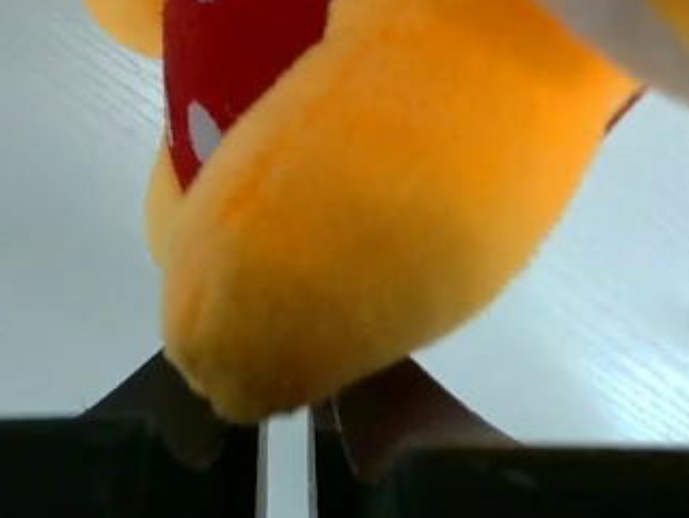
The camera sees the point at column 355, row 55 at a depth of 0.070 meters.
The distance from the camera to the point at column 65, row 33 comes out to 0.196 meters.
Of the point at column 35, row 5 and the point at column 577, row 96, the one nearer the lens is the point at column 577, row 96.
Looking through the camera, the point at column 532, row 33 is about 0.068 meters away.
